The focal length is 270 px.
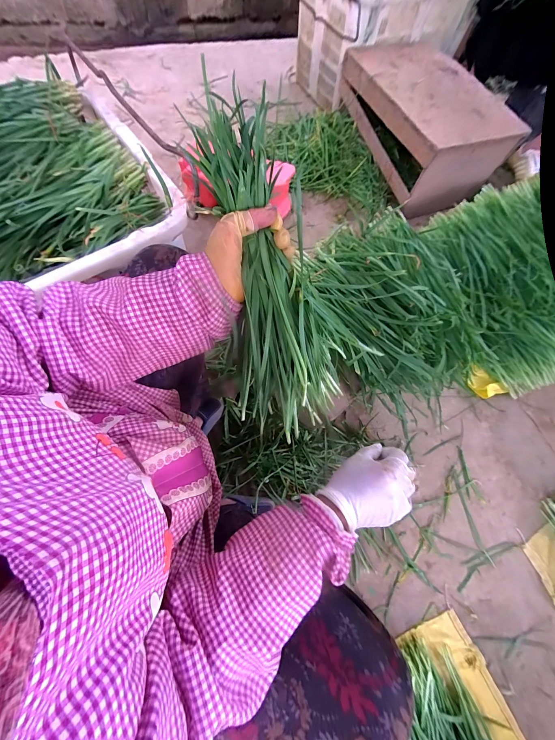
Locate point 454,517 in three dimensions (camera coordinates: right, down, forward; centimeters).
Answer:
(44.3, 36.9, 67.3)

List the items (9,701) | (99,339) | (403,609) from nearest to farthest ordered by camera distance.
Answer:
(9,701) → (99,339) → (403,609)

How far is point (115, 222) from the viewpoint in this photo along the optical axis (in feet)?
1.510

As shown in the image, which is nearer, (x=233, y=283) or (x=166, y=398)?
(x=233, y=283)

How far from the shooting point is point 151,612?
21.5 cm

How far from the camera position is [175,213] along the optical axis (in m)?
0.453

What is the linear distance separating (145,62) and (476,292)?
1730 millimetres

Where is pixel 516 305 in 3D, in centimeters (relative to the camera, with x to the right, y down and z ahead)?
(66.3, -18.0, 74.6)

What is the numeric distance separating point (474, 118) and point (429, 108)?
148 millimetres

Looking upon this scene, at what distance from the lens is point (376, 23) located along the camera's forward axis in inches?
37.58

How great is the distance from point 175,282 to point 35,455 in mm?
190

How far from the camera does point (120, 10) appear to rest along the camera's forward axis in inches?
51.08

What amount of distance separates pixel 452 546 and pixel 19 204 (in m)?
1.145

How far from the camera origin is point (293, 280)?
0.320 metres

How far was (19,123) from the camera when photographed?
474 mm

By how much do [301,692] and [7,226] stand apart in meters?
0.761

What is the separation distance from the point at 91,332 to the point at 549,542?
104.7 centimetres

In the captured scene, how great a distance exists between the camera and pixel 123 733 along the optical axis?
14.8cm

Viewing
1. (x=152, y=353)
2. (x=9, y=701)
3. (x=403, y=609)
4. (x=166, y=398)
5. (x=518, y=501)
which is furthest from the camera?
(x=518, y=501)

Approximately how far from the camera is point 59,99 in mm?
500

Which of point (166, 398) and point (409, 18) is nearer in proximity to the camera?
point (166, 398)

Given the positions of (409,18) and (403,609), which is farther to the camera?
(409,18)

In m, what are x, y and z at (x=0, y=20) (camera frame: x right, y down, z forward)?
(-1.201, -1.515, 1.166)
